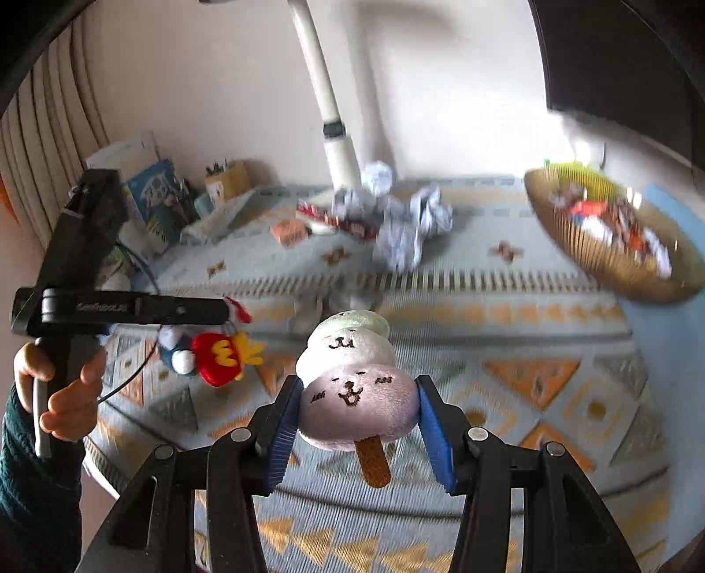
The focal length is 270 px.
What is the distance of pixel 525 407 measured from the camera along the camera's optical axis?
0.491 ft

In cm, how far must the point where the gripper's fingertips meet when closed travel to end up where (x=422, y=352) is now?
8.9

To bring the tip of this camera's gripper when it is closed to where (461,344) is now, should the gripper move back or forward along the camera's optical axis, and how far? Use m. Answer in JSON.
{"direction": "forward", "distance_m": 0.070}

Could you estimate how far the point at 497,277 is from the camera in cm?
24.3

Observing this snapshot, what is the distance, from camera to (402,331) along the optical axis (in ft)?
0.728

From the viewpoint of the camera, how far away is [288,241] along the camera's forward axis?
0.364 m

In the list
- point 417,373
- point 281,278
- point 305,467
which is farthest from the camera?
point 281,278

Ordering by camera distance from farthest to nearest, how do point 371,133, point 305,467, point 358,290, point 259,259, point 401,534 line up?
point 371,133 → point 259,259 → point 358,290 → point 305,467 → point 401,534

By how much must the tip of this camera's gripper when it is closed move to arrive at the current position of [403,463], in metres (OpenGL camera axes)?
(0.028, -0.056, -0.018)

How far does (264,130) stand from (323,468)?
0.558 m

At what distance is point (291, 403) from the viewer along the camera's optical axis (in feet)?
0.321

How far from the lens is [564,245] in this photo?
7.46 inches

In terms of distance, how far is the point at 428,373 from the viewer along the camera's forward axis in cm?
18.8

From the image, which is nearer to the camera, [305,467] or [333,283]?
[305,467]

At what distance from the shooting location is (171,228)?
21.06 inches

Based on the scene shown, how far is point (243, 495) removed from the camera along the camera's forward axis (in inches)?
1.97

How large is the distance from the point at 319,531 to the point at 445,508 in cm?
7.5

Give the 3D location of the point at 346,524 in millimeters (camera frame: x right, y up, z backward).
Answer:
(-5, -124, -124)

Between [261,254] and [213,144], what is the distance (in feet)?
1.135

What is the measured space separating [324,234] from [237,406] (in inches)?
10.19

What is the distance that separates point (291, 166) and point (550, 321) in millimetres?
515

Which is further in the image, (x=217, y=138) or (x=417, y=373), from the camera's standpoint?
(x=217, y=138)

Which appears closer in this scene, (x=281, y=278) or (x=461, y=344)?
(x=461, y=344)

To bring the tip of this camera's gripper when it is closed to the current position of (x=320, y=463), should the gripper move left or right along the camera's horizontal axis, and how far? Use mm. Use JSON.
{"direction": "left", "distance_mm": 23}

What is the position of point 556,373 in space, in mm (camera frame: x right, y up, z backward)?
(150, -46, -159)

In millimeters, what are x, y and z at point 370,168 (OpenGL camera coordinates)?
(23, 220, -376)

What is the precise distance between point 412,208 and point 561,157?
34.5 centimetres
